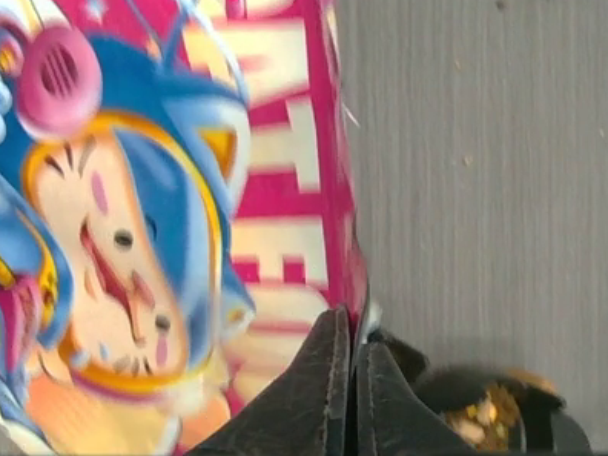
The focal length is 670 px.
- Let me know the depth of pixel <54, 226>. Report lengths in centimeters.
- 20.3 cm
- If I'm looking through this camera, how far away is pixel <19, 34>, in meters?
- 0.201 m
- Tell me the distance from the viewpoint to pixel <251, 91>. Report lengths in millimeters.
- 164 mm
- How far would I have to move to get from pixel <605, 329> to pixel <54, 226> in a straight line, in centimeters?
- 52.1 cm
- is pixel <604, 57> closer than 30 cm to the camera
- No
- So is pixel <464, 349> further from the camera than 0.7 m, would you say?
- No
